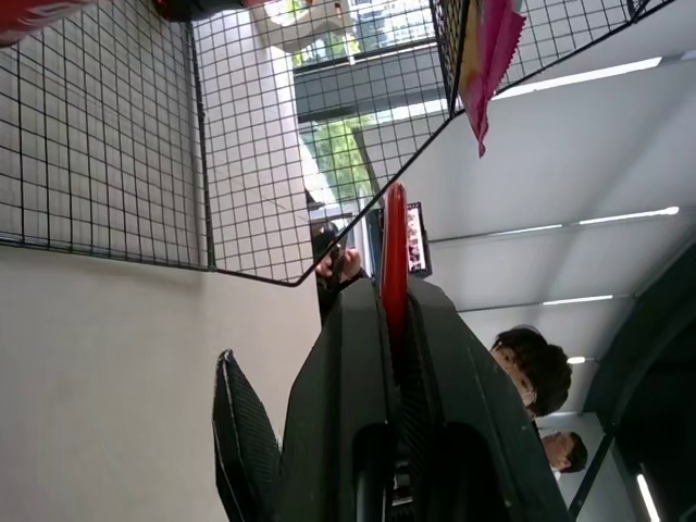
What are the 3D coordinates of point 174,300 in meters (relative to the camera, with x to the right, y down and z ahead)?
(-0.118, 0.026, 0.288)

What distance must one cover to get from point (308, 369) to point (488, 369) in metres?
0.029

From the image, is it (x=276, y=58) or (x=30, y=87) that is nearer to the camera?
(x=30, y=87)

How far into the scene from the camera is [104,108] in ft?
0.803

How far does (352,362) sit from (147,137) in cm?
27.3

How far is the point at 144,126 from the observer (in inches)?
11.03

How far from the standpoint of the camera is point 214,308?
0.338 meters

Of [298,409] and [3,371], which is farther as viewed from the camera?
[3,371]

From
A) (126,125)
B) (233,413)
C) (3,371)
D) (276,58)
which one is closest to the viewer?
(233,413)

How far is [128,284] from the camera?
0.807 ft

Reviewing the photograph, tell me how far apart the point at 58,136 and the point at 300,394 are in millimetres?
216

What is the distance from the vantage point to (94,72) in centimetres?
24.0

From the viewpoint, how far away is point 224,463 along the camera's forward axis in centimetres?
11.7

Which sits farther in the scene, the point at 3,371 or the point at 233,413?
the point at 3,371

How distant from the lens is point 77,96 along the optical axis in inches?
8.90

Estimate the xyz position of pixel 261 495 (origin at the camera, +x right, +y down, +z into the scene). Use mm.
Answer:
(-24, 63, 115)

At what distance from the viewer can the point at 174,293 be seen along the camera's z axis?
0.947ft

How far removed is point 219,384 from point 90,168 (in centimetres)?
16.4

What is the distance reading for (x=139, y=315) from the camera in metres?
0.251

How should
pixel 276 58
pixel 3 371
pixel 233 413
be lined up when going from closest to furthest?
pixel 233 413, pixel 3 371, pixel 276 58

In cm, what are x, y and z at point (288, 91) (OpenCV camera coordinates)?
(-8.8, -24.8, 62.2)

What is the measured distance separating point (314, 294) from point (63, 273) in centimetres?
43.3

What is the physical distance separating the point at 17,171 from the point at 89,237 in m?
0.046
